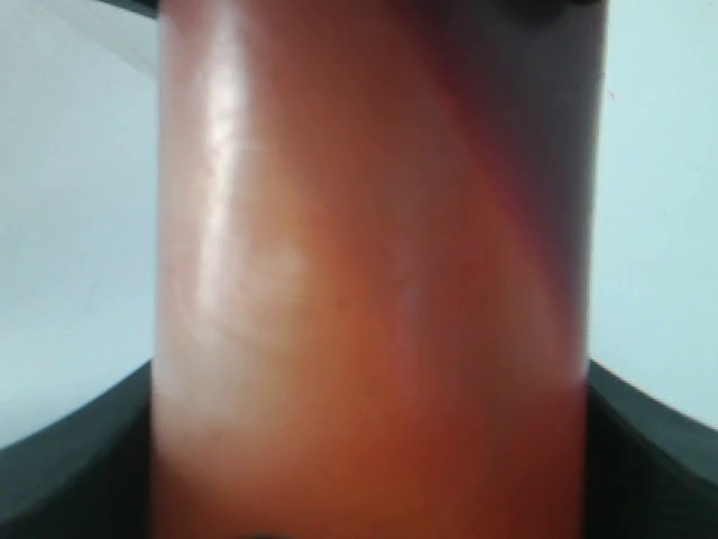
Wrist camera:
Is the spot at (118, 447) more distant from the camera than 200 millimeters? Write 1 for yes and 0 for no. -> 0
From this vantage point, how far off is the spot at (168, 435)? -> 83 millimeters
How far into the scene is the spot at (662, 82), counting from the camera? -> 264 millimeters
